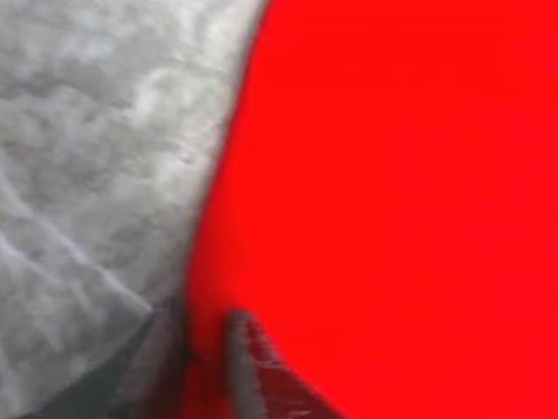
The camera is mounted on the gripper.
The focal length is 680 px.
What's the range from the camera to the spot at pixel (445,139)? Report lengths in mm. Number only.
190
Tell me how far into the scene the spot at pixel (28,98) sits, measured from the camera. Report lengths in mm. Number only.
135
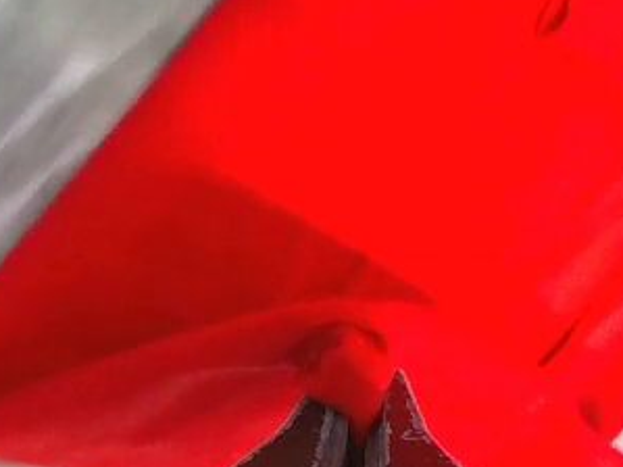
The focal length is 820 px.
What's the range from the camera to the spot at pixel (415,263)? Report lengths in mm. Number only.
242
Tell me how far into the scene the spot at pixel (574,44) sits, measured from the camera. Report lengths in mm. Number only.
227
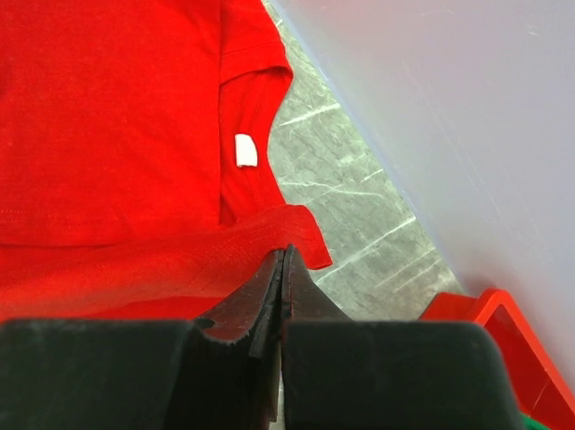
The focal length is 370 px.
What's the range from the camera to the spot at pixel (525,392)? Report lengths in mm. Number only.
445
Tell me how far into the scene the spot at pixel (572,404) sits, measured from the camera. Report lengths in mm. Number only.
407
